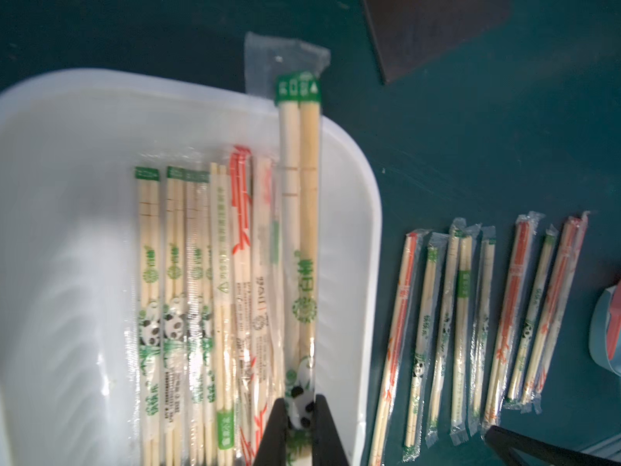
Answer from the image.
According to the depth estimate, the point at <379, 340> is 24 cm from the camera.
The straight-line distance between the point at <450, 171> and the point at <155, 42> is 23 cm.
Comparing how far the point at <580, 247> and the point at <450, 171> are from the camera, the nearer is the point at <450, 171>.
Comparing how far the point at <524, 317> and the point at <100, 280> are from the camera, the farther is the point at <524, 317>.
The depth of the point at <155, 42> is 14 cm.
